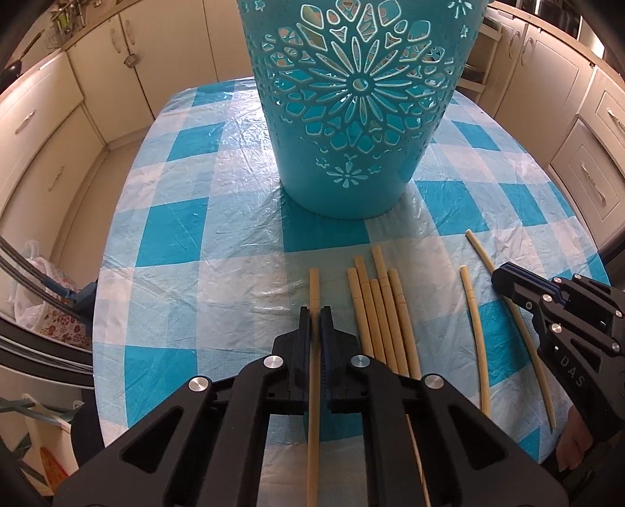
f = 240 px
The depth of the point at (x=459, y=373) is 11 centimetres.
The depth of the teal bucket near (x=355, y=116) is 9 centimetres.
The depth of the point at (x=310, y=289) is 14 centimetres.
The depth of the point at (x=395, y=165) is 12 centimetres.
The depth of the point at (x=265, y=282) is 14 centimetres.
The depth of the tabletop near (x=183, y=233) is 16 centimetres.
